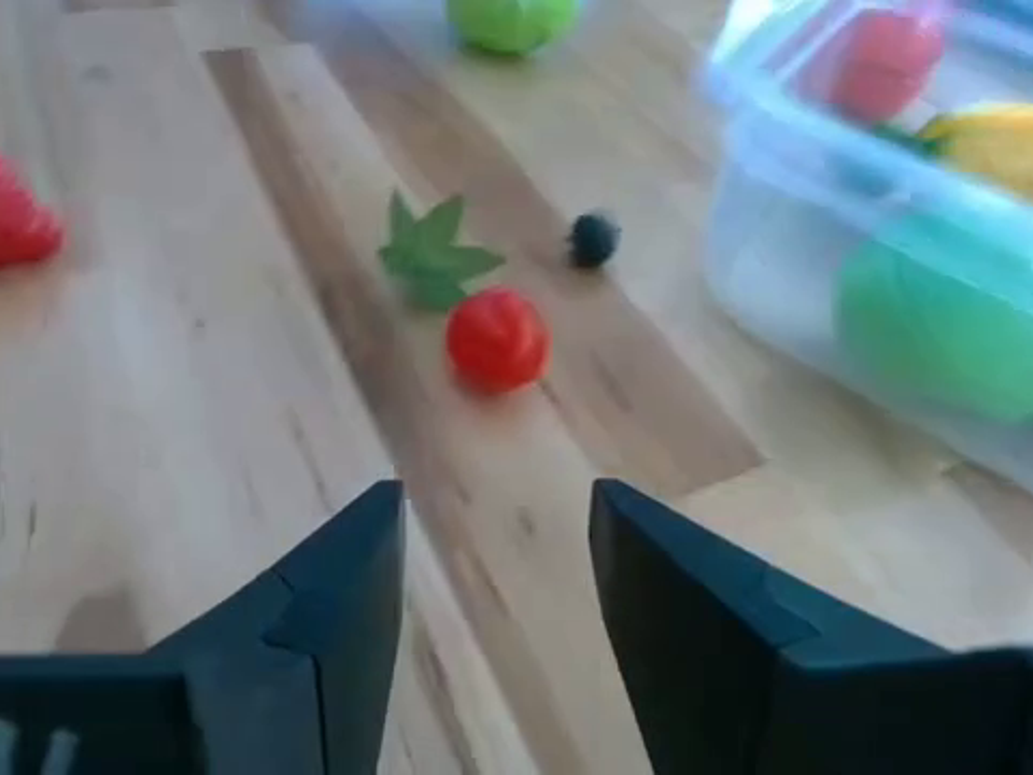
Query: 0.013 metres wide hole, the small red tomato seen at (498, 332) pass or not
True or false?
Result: False
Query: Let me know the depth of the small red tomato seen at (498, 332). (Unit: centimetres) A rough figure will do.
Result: Approx. 17 centimetres
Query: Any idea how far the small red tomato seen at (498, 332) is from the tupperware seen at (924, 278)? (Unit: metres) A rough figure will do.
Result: Approx. 0.10 metres
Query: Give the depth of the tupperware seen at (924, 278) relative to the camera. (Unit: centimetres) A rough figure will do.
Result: Approx. 16 centimetres
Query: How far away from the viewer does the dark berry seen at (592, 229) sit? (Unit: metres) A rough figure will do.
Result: Approx. 0.21 metres
